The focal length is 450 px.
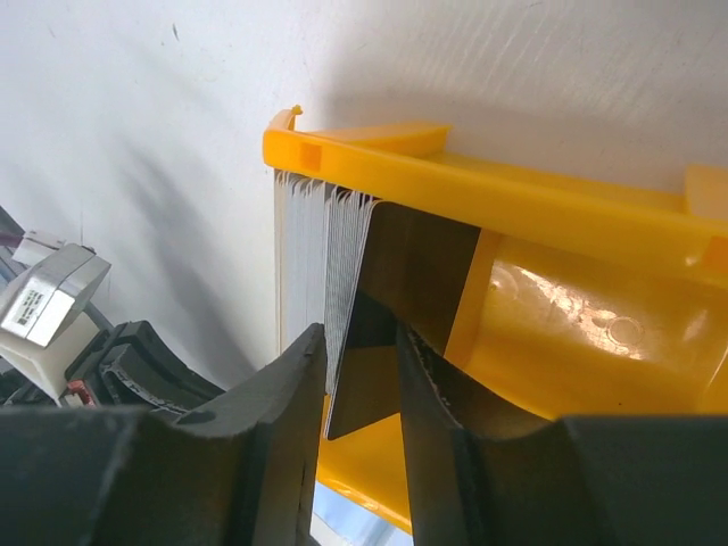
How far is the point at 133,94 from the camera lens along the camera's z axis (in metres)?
0.27

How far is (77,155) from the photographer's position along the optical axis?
332 millimetres

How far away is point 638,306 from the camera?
15.3cm

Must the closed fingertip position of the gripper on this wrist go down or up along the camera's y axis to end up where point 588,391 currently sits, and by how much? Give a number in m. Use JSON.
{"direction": "down", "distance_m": 0.026}

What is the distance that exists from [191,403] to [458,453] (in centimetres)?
24.2

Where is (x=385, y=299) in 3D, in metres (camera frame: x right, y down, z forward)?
(0.006, 0.006, 0.140)

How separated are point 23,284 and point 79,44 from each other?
0.17 m

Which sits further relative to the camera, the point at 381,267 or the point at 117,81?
the point at 117,81

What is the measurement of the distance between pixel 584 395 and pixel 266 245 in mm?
173

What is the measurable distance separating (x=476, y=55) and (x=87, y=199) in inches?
12.75

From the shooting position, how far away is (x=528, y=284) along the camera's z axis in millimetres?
170

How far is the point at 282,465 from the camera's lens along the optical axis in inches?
2.89

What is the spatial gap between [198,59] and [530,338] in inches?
8.33

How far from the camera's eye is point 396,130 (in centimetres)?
15.7

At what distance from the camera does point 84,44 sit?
0.915ft

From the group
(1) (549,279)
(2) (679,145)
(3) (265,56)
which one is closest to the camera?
(2) (679,145)

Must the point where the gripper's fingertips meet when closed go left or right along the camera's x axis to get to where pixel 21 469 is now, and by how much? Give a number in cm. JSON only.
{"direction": "left", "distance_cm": 2.3}

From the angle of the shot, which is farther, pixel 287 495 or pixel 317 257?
pixel 317 257

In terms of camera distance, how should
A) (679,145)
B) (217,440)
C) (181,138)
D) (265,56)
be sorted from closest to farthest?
1. (217,440)
2. (679,145)
3. (265,56)
4. (181,138)

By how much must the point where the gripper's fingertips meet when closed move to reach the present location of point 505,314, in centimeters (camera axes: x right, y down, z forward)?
(5.8, -0.3, 3.0)

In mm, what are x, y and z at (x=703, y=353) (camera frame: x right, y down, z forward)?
(113, 25, 147)

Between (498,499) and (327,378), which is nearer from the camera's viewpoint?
(498,499)

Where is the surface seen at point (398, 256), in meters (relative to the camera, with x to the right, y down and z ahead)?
(0.010, -0.007, 0.136)

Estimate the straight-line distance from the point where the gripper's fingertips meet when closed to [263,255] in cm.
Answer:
12.3

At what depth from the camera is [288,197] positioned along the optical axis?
5.52 inches

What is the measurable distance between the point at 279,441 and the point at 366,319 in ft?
0.23

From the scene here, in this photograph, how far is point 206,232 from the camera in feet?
0.91
